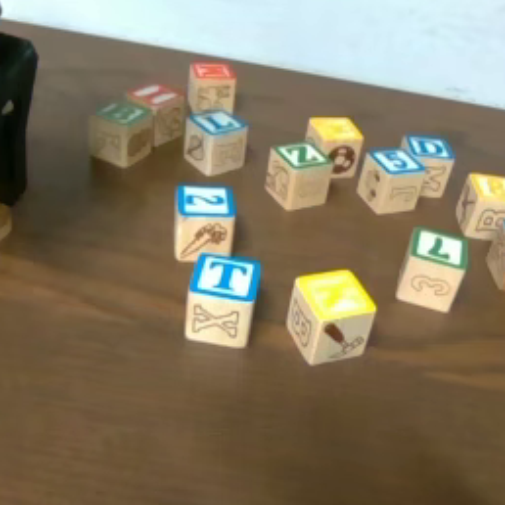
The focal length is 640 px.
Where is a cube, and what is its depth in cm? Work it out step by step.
Pixel: (333, 306)
Edge pixels: (287, 325), (374, 307)
Size in the image = √((374 - 287)² + (325 - 307)²) = 89 px
Real size ≈ 4.3 cm
Depth = focal length × real size / size in the image = 640 × 4.3 / 89 = 30.9 cm
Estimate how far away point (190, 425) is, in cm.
26.1
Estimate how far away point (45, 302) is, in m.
0.303
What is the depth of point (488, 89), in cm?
56.3
